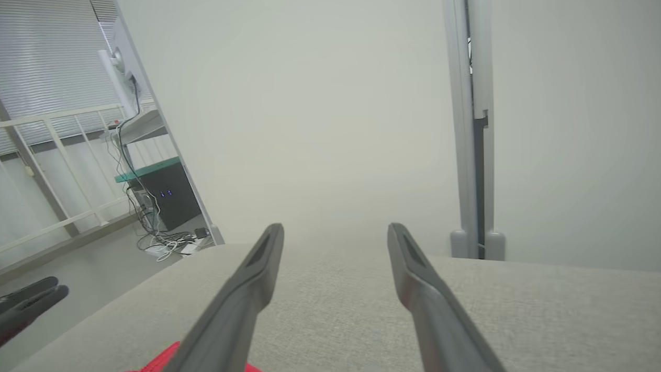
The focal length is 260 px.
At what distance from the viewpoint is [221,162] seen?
96.0 cm

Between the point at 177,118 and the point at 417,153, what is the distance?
2.933 feet

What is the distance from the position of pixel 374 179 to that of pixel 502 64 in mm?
348

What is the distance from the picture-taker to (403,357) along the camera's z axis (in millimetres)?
203

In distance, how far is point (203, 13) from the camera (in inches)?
30.03

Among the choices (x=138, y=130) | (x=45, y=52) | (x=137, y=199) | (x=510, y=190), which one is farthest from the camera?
(x=45, y=52)

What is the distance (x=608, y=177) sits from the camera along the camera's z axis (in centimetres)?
44.3

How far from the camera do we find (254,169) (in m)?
0.89

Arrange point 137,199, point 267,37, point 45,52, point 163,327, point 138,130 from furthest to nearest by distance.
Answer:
point 45,52 > point 137,199 > point 138,130 > point 267,37 > point 163,327

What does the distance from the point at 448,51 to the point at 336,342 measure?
1.779ft

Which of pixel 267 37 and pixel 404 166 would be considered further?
pixel 267 37

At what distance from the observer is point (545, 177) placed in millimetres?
495

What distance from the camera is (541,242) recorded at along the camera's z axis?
1.750ft

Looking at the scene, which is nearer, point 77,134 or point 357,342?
point 357,342

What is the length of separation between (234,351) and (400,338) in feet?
0.69

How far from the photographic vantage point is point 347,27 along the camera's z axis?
58.8 cm

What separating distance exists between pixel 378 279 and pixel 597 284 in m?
0.22

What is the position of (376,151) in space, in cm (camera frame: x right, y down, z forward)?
(11.3, -8.6, 65.3)

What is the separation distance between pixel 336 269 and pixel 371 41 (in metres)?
0.49

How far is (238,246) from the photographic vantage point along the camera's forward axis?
58.1cm

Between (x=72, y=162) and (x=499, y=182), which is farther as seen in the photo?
(x=72, y=162)

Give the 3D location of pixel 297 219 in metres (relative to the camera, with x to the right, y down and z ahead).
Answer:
(-0.115, 0.114, 0.874)

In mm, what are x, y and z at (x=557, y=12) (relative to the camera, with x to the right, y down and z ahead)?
(365, -280, 415)
